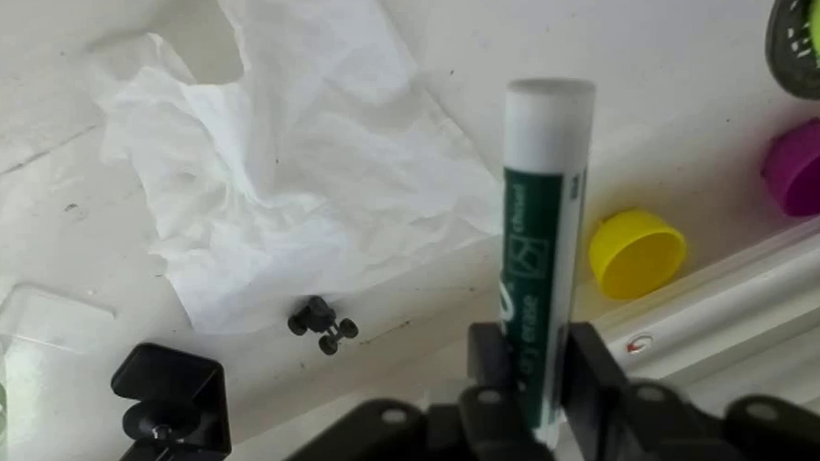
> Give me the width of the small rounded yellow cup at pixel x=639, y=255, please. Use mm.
58 millimeters
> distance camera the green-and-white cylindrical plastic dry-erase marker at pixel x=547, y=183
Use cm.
13.6 centimeters
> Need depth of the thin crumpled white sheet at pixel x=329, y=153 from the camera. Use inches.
13.4 inches
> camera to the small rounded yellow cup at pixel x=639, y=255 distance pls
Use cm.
43.6 centimeters
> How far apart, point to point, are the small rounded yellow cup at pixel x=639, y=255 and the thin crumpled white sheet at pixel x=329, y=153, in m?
0.217 meters
